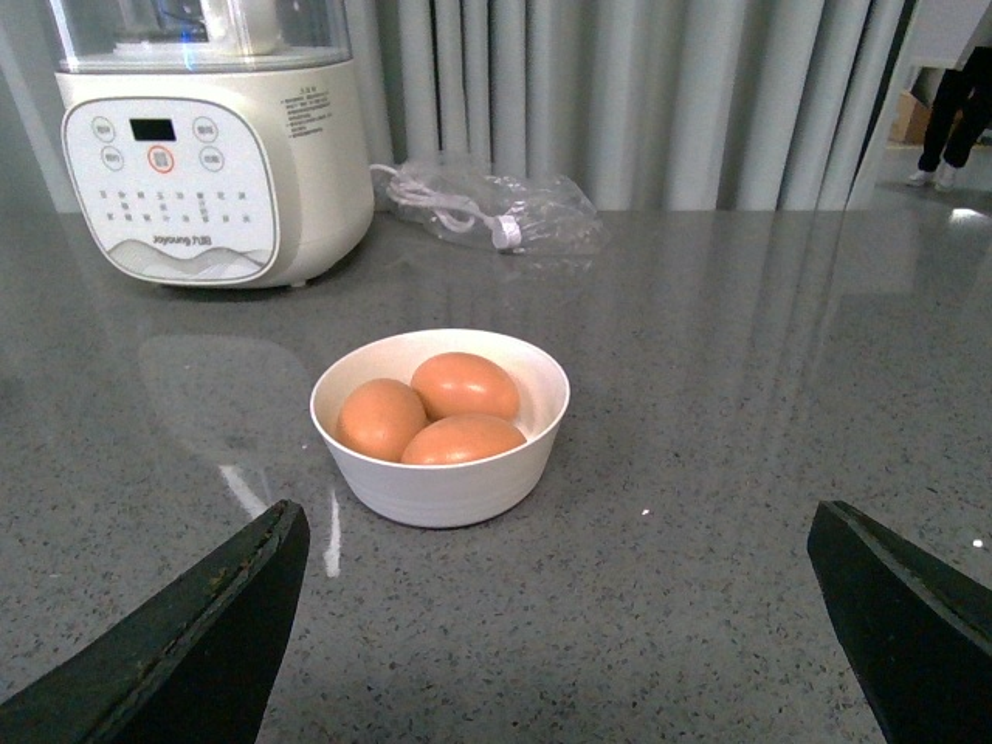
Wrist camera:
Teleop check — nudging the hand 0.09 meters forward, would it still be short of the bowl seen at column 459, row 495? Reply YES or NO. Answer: YES
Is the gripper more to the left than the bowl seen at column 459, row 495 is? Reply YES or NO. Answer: NO
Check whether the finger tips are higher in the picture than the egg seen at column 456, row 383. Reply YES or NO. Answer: NO
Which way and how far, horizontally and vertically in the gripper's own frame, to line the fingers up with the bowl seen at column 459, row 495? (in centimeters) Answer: left: 2.4 centimeters and down: 9.4 centimeters
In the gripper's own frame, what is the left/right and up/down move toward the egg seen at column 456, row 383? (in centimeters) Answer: left: 2.9 centimeters and down: 8.3 centimeters
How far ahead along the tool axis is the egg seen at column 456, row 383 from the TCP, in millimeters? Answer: 185 millimeters
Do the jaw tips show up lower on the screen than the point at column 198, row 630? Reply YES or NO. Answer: NO
